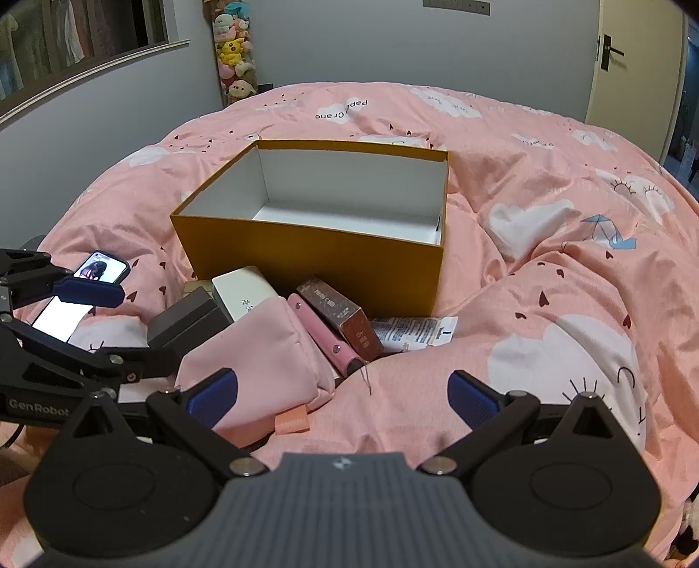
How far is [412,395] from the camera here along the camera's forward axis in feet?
0.679

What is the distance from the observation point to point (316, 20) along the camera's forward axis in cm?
159.4

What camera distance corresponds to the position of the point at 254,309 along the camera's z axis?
0.247 metres

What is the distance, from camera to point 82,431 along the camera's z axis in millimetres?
56

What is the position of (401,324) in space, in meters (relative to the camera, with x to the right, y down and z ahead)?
(0.057, 0.031, 0.328)

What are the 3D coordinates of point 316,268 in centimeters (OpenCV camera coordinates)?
(-3.0, -2.6, 33.3)

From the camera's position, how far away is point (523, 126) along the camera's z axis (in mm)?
861

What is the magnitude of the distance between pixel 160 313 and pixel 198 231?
10.3 cm

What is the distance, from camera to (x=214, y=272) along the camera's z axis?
1.270 ft

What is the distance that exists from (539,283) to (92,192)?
70.1 centimetres

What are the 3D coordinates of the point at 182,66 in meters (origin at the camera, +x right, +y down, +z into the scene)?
(-1.032, -1.447, 1.503)

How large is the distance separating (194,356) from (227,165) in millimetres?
290

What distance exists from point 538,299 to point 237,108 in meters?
1.184

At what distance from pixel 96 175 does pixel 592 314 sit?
1.829 meters

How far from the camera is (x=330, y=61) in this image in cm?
180.4

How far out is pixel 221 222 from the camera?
323mm

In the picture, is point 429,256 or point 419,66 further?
point 419,66

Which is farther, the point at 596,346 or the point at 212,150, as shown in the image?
the point at 212,150

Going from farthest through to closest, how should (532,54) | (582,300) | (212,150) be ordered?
(532,54) > (212,150) > (582,300)

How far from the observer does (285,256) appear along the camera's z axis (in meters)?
0.332

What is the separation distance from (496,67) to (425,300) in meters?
2.109

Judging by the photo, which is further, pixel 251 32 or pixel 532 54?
pixel 251 32

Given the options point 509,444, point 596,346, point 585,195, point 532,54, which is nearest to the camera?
point 509,444
